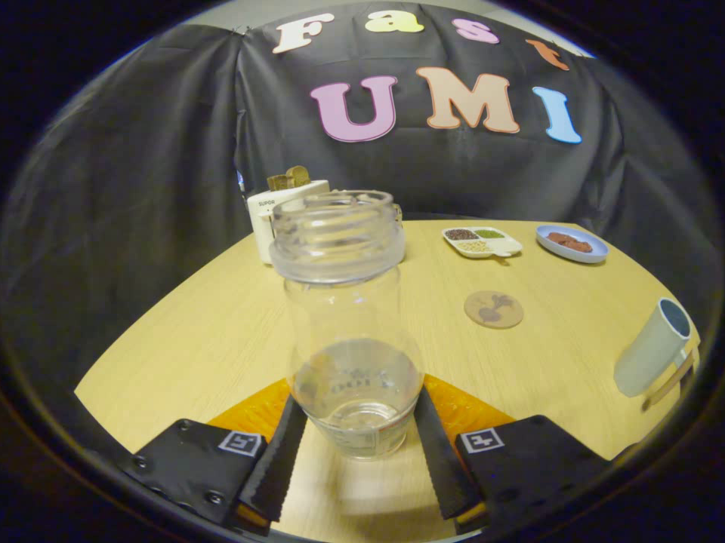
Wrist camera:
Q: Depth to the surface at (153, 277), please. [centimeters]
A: 52.9 cm from the camera.
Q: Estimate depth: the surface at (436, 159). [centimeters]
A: Depth: 69.4 cm.
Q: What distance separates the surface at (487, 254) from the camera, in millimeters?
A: The depth is 435 mm.
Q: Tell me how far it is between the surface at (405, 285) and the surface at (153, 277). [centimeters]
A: The distance is about 68.9 cm.
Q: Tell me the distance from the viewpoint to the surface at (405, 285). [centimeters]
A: That's 37.8 cm.
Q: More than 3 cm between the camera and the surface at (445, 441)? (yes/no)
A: Yes
